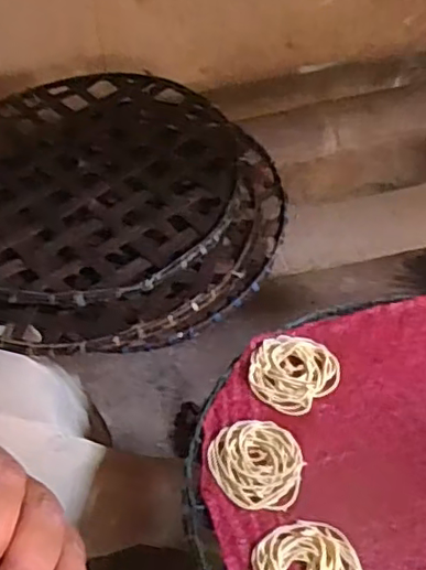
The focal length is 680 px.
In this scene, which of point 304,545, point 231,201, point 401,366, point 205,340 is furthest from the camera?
point 205,340

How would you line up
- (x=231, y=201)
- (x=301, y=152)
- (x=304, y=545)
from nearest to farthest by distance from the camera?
(x=304, y=545)
(x=231, y=201)
(x=301, y=152)

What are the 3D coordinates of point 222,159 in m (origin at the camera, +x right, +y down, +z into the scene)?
(0.010, -0.134, 0.737)

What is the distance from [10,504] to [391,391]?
0.41 m

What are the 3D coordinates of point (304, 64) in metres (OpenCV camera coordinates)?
(0.141, -0.340, 1.077)

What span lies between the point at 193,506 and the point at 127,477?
0.14m

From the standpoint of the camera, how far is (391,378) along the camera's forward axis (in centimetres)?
56.8

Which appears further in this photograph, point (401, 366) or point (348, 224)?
point (348, 224)

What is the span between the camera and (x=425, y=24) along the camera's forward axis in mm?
1070

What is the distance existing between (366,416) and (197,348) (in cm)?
58.1

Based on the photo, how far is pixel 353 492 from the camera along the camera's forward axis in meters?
0.50

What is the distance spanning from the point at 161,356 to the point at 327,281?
31.1 cm

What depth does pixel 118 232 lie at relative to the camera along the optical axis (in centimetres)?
69.7

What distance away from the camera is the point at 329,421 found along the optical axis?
0.54 metres

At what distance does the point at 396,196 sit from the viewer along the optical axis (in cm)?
81.8

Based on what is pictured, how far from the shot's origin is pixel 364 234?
76.2 cm

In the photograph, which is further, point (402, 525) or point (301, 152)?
point (301, 152)

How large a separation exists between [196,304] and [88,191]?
0.706 feet

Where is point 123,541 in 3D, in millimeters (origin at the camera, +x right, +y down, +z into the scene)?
(-83, 238, 615)

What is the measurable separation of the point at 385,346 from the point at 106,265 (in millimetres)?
278

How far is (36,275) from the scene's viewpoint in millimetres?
655

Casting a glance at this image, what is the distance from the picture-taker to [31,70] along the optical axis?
39.35 inches

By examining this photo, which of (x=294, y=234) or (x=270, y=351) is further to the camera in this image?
(x=294, y=234)
